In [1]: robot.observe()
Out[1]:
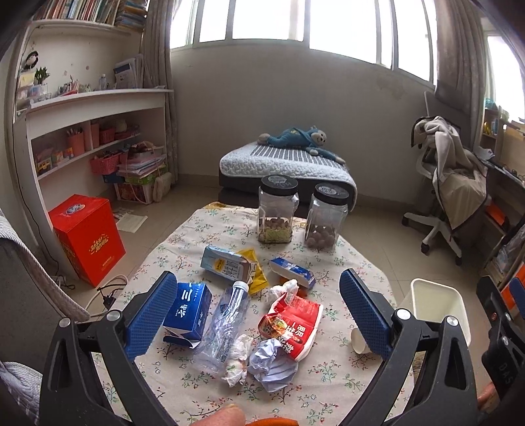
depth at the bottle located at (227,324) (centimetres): 27
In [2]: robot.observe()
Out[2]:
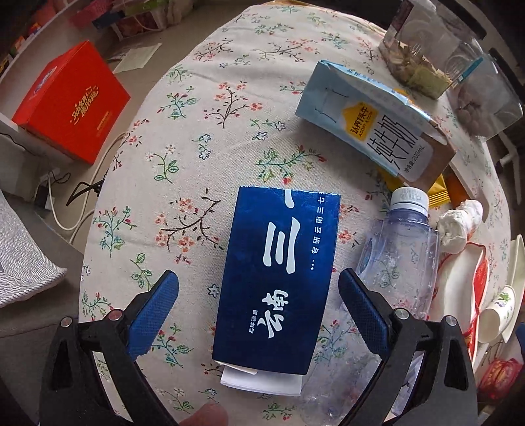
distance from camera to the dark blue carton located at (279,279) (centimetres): 10
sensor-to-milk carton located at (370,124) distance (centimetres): 12
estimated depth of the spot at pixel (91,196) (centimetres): 41
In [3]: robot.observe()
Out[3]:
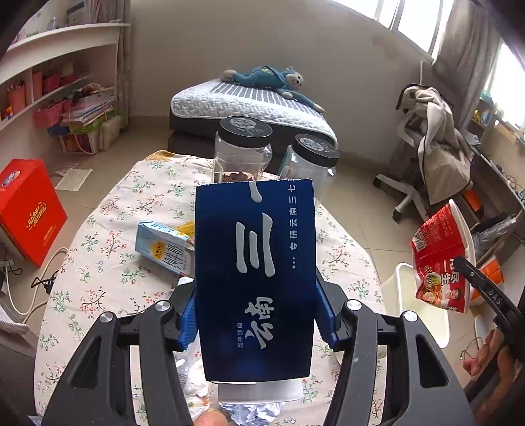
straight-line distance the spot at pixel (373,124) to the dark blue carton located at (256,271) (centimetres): 144
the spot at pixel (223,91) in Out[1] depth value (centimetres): 113
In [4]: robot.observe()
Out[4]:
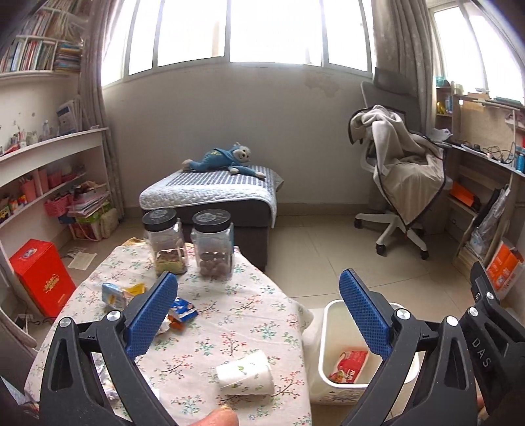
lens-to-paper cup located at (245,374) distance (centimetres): 24
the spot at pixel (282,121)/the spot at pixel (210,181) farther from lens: spot at pixel (282,121)
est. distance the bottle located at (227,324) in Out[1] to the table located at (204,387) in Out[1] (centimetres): 12
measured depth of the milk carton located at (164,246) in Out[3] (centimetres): 27
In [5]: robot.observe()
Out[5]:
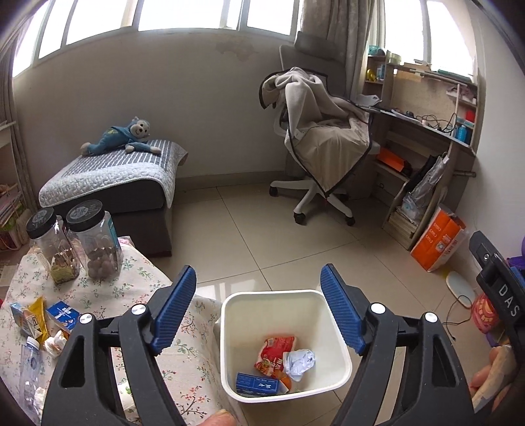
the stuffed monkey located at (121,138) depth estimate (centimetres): 71
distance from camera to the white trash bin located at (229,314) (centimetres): 37
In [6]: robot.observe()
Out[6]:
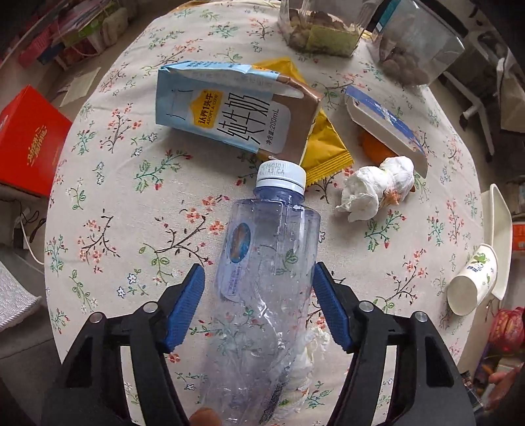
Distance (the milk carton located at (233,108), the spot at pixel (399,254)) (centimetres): 18
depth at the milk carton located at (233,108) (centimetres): 12
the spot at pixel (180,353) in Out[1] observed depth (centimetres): 26
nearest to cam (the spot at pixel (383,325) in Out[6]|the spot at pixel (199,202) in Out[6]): spot at pixel (383,325) in Out[6]
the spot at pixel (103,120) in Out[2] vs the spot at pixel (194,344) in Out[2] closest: spot at pixel (194,344) in Out[2]
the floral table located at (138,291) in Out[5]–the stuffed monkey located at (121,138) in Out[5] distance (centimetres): 73
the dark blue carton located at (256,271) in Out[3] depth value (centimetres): 9
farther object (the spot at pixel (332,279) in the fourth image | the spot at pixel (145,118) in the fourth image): spot at pixel (145,118) in the fourth image
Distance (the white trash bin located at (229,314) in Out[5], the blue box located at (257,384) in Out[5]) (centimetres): 20
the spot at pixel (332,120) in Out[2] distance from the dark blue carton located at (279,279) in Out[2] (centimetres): 11
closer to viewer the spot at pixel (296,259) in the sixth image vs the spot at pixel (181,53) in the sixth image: spot at pixel (296,259) in the sixth image
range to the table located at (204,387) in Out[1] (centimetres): 22
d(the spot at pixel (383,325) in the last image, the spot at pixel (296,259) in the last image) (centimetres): 5
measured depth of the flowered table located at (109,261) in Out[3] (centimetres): 26
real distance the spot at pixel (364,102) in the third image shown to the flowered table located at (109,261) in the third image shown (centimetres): 143
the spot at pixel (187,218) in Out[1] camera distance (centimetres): 110
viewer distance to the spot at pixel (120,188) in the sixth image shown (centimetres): 14
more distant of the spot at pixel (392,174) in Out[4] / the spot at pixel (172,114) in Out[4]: spot at pixel (172,114) in Out[4]
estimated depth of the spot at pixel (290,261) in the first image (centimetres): 48
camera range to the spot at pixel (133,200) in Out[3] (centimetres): 36
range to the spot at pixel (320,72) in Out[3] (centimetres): 90
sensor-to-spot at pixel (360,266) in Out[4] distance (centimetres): 91
